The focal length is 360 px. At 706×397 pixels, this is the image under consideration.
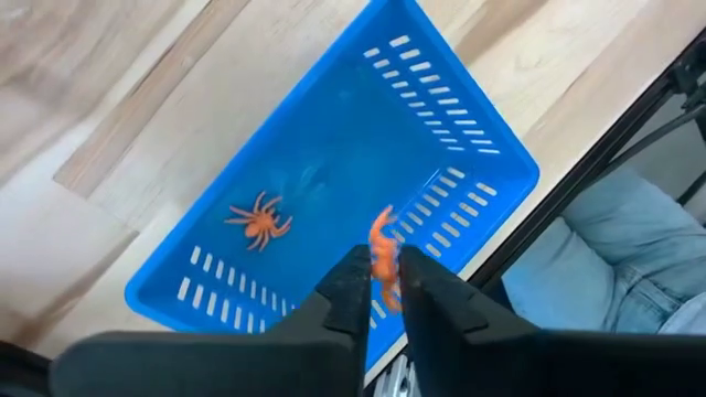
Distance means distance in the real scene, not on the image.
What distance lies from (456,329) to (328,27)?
15.9 centimetres

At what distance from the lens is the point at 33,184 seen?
0.16 m

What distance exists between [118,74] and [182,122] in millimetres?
32

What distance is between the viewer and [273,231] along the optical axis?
0.644 feet

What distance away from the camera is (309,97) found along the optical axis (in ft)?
0.59

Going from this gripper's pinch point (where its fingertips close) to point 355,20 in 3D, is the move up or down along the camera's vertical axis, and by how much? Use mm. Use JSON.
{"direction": "up", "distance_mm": 82}

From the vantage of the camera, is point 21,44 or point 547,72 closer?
point 21,44

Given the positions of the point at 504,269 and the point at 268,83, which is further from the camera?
the point at 504,269

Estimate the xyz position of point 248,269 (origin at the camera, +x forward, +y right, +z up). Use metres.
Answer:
(0.199, -0.060, -0.038)

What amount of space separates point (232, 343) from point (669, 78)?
13.15 inches

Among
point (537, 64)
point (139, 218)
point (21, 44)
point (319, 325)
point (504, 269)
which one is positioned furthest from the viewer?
point (504, 269)

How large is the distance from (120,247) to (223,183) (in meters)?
0.09

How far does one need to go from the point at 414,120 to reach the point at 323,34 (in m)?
0.07

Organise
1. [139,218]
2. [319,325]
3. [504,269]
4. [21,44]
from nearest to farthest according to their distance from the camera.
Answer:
[319,325] < [21,44] < [139,218] < [504,269]

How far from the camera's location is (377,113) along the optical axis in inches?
7.65

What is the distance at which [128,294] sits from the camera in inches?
5.13

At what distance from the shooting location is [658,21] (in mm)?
233

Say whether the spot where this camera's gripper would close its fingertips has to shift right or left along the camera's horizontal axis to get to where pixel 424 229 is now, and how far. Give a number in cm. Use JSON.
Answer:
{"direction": "right", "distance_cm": 2.9}

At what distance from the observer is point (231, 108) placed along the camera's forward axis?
0.567 feet

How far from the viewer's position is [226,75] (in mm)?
168

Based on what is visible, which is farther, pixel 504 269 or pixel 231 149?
pixel 504 269

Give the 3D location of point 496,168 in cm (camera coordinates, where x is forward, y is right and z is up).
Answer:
(18.6, 7.4, 1.7)

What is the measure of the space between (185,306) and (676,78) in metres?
0.34

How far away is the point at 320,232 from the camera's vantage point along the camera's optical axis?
0.21 m

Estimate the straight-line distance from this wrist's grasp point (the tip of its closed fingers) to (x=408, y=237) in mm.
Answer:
104

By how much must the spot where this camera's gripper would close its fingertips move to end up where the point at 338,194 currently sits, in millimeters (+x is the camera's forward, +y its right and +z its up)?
(93, -20, 23)

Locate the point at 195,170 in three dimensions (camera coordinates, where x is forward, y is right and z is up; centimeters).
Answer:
(17.7, -7.9, 1.5)
